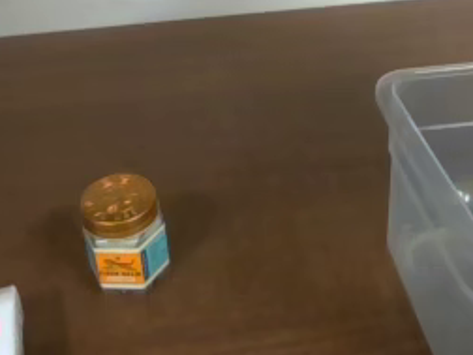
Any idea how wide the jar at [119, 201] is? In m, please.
0.039 m or so.
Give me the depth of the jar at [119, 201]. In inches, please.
Roughly 11.8 in.
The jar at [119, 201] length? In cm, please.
I'd say 5.9 cm.
